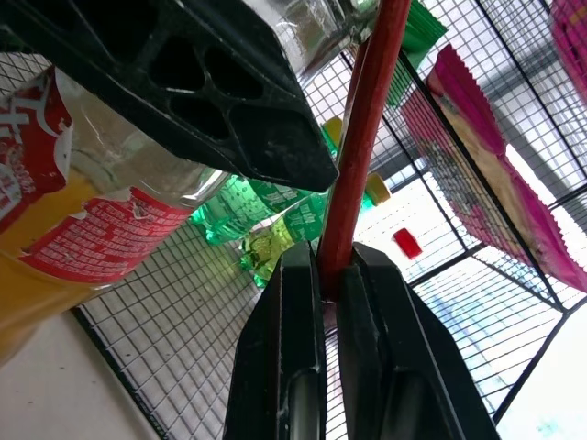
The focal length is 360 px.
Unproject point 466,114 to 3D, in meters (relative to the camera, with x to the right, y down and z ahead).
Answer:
(0.094, -0.055, 0.191)

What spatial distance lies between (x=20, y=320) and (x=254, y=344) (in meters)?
0.08

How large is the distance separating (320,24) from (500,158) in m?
0.15

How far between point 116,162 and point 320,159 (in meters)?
0.05

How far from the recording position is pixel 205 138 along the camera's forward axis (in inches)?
2.51

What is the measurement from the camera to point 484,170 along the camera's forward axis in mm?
203

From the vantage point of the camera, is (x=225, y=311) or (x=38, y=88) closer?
(x=38, y=88)

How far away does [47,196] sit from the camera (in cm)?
8.1

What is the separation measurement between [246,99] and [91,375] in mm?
160

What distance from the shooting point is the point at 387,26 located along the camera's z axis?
84 mm

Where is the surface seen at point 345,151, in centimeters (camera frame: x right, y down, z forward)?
(1.3, -1.6, 8.6)

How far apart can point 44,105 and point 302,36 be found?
0.195ft

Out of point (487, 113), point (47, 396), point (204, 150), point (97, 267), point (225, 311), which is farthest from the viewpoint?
point (225, 311)

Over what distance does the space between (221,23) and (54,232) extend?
0.06m

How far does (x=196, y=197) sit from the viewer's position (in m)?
0.10

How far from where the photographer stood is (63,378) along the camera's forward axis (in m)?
0.15

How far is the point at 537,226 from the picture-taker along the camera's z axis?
19.1 cm

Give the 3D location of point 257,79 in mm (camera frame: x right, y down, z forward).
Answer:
(-6, -23, 60)

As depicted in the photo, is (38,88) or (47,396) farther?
(47,396)

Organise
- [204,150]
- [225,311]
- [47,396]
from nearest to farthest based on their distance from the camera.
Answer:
[204,150] → [47,396] → [225,311]

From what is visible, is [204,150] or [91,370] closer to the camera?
[204,150]

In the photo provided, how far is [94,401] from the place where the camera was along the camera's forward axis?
0.16m

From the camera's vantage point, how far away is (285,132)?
67mm
